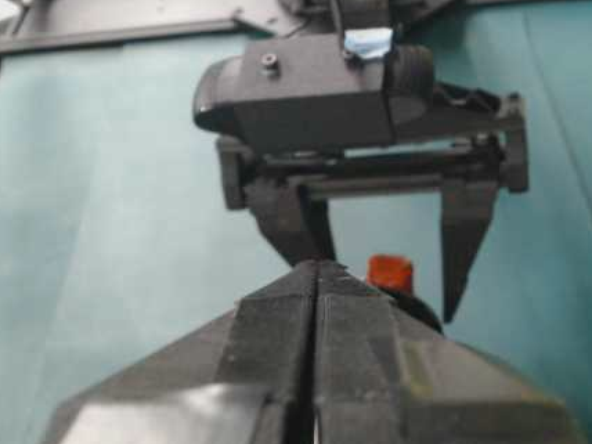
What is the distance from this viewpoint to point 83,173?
670mm

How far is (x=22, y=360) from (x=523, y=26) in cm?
51.5

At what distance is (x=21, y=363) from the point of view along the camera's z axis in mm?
512

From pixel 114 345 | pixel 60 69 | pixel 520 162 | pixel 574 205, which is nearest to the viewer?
pixel 520 162

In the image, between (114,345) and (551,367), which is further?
(114,345)

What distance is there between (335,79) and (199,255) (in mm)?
280

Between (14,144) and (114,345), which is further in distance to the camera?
(14,144)

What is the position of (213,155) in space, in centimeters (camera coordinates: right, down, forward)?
(-6.2, -5.0, 66.7)

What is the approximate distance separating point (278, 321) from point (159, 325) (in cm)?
43.6

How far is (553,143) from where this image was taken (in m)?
0.622

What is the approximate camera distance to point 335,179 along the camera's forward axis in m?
0.383

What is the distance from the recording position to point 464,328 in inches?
19.08

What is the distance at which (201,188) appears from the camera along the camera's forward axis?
24.95 inches

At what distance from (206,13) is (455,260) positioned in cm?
55.4

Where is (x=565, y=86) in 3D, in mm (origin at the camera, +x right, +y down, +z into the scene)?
(214, -109, 685)

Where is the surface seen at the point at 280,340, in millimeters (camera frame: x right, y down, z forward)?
(-2, 12, 88)

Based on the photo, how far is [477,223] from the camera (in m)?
0.377

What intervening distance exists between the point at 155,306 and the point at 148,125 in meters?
0.223

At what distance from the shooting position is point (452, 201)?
37.4 centimetres

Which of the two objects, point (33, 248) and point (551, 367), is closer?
point (551, 367)

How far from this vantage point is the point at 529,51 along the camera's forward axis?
29.02 inches

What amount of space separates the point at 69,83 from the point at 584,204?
46.6 centimetres

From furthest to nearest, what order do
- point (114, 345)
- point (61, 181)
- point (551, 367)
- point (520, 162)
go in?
point (61, 181) → point (114, 345) → point (551, 367) → point (520, 162)
